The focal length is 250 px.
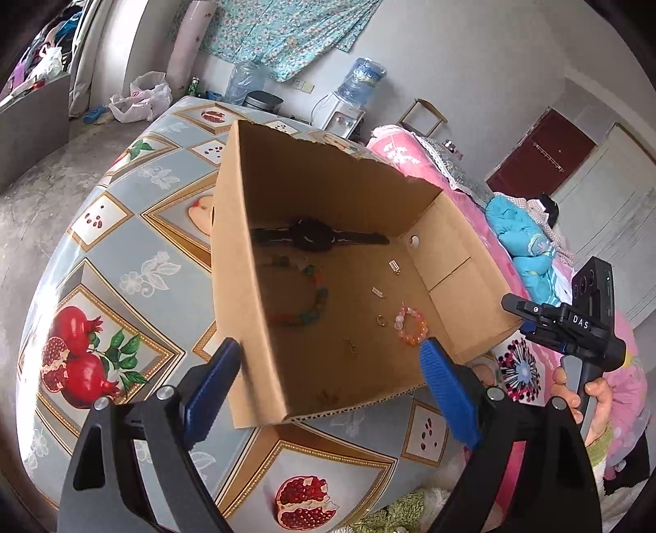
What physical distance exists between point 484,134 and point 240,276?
117.01 inches

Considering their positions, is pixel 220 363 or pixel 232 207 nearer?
pixel 220 363

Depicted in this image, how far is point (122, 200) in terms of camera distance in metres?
0.194

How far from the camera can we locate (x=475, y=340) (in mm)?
281

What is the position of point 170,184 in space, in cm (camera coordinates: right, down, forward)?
(-18.5, -10.8, 24.0)

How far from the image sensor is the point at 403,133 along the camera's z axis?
0.797 meters

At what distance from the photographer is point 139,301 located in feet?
0.531

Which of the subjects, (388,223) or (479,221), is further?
(479,221)

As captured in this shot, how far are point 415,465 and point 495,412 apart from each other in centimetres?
19.4

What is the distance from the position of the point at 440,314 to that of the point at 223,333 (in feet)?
0.967

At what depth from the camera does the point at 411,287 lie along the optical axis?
0.340 m

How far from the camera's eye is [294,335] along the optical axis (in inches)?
8.47

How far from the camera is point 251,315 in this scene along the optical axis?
0.311ft

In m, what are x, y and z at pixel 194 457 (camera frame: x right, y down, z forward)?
(-0.091, 0.123, 0.120)

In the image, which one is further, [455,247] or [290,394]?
[455,247]

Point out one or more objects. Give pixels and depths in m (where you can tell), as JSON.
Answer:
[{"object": "table", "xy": [135, 254], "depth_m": 0.178}, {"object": "open cardboard box", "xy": [328, 197], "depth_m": 0.277}, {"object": "multicoloured bead bracelet", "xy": [305, 299]}, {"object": "black watch", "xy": [313, 235], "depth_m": 0.281}]

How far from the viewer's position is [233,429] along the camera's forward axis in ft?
0.483

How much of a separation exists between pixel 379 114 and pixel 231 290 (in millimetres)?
2256
